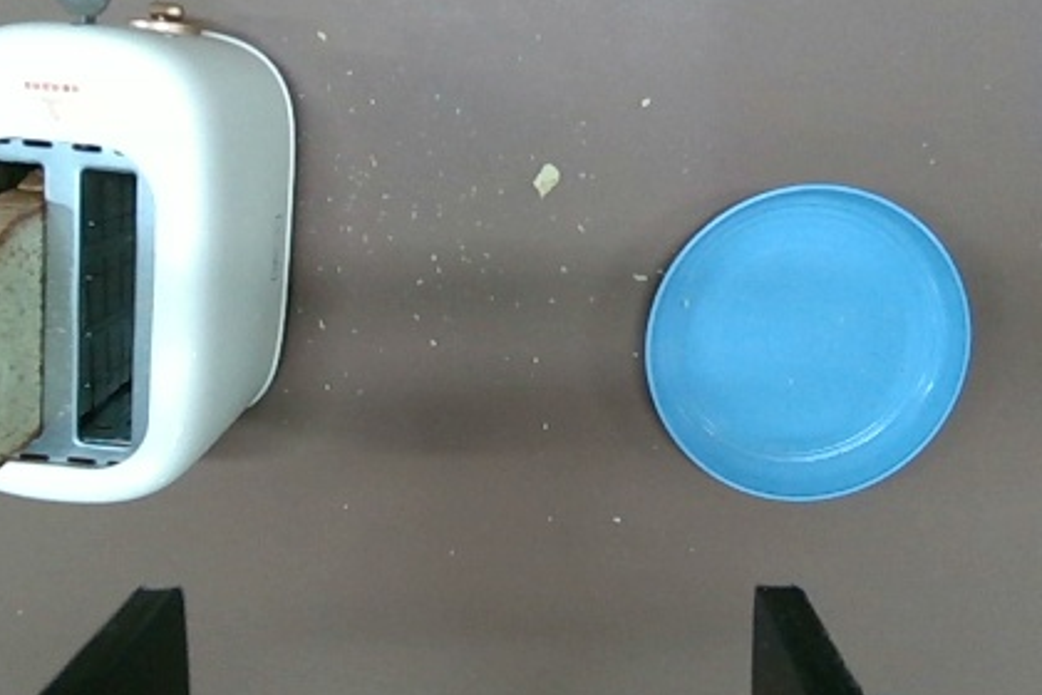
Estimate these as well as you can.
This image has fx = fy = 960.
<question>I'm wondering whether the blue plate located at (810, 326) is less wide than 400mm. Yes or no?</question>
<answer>Yes</answer>
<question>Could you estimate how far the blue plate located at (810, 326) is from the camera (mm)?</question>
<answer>~597mm</answer>
